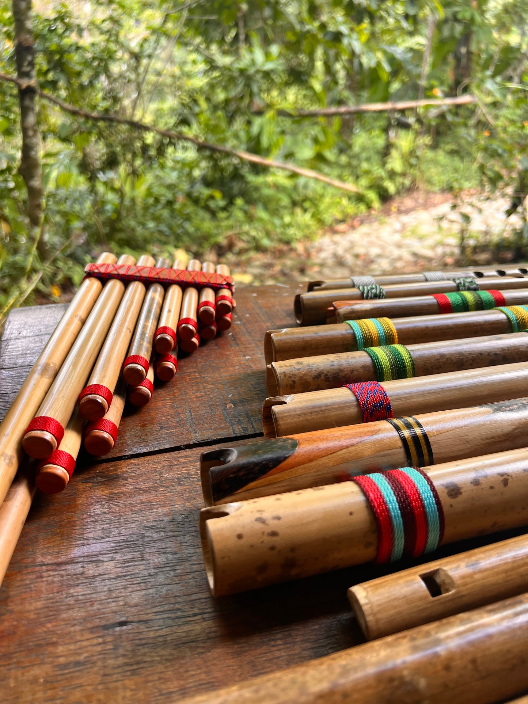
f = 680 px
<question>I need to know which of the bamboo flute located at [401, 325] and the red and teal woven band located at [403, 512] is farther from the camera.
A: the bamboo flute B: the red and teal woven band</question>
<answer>A: the bamboo flute</answer>
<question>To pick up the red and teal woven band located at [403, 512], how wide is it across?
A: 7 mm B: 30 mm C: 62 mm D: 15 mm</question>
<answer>B: 30 mm</answer>
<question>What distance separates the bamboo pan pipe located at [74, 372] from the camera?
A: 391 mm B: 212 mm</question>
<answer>A: 391 mm</answer>
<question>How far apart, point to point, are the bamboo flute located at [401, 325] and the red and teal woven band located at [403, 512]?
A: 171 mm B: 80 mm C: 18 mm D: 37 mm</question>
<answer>A: 171 mm</answer>
